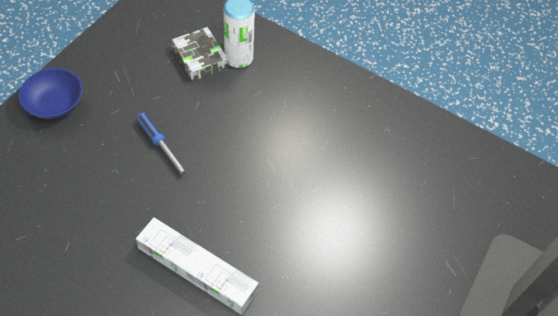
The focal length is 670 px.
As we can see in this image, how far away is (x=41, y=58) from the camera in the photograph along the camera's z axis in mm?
2087

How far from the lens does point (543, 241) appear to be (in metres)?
1.08

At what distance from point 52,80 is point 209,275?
1.577 ft

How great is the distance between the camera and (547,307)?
868 mm

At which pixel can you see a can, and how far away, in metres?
(239, 32), 1.166 metres

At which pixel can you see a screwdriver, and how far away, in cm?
[157, 138], 112.9 cm

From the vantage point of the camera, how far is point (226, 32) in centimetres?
118.4

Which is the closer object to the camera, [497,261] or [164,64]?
[497,261]

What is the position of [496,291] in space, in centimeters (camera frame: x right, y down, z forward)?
(33.2, 20.4, 102.2)

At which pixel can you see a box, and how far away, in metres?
(199, 54), 1.227 metres

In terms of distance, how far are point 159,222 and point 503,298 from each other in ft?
1.76

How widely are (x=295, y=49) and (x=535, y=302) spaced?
63.1 centimetres

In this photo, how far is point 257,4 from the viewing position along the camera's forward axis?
226.3cm

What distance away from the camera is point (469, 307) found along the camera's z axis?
39.64 inches

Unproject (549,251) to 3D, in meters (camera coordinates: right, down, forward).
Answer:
(0.359, 0.124, 0.891)

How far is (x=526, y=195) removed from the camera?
113.1cm

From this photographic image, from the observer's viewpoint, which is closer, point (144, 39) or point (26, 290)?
point (26, 290)

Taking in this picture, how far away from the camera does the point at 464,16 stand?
2285 millimetres

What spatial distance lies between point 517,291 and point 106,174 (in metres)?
0.67

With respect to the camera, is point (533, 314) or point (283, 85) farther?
point (283, 85)
